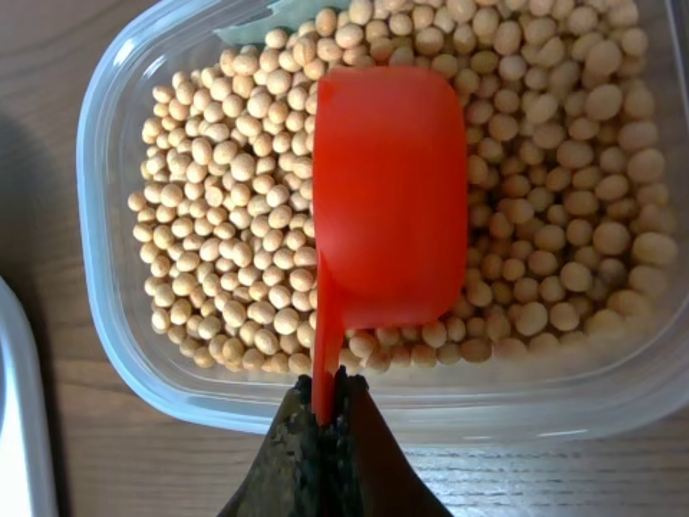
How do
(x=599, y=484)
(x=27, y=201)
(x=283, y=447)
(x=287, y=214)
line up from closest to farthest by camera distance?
1. (x=283, y=447)
2. (x=287, y=214)
3. (x=599, y=484)
4. (x=27, y=201)

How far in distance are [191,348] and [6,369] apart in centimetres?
16.9

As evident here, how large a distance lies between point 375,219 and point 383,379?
4.3 centimetres

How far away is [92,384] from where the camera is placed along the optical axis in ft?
0.782

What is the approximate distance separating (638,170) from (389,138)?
0.050 m

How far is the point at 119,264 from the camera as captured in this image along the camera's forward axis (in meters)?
0.137

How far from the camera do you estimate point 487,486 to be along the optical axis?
0.163 metres

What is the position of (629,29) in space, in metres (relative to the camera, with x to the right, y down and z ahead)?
(0.057, -0.046, 0.097)

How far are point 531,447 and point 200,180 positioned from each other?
136 mm

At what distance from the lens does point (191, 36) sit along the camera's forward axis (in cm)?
12.6

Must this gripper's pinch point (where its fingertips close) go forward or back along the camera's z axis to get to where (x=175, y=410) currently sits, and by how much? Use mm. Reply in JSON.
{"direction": "forward", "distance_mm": 27}

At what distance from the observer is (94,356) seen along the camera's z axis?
0.779 feet

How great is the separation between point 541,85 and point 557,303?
46mm

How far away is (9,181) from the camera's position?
0.264 meters

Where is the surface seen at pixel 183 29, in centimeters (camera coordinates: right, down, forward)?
(-4.4, -6.3, 12.4)

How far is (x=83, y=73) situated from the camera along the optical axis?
23.7 cm

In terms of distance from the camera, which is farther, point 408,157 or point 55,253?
point 55,253

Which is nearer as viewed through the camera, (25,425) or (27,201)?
(25,425)

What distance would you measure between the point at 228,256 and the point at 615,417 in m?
0.100

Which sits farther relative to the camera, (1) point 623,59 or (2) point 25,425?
(2) point 25,425

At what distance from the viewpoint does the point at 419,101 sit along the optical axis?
3.59 inches

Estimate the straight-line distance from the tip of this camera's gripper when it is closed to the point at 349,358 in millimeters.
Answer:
21

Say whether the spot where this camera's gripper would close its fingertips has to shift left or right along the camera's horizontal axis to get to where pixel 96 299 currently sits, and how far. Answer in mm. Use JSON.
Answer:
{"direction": "left", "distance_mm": 67}

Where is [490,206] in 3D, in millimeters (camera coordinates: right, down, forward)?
(32, -12, 106)

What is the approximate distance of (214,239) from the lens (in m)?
0.136

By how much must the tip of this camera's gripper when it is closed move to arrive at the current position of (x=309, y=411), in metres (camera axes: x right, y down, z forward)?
(0.000, -0.006, -0.009)

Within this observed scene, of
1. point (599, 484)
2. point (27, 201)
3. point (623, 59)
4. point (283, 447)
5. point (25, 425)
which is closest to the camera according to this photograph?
point (283, 447)
